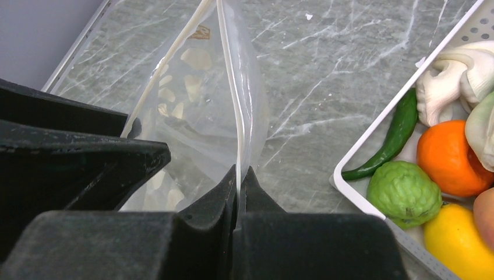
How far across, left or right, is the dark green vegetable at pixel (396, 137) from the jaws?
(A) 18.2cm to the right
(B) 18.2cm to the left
A
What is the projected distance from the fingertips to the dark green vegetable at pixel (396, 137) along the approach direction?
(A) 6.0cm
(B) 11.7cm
B
